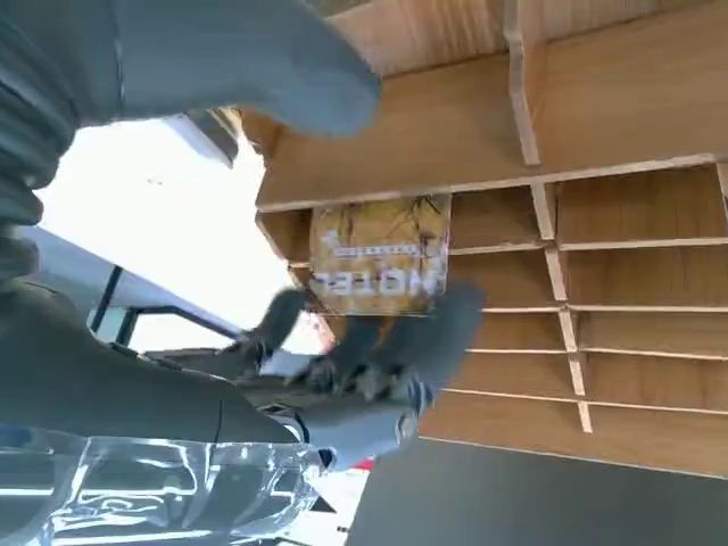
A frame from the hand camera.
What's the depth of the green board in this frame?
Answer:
no green board visible
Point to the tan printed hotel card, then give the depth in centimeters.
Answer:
(380, 251), 15.3 cm
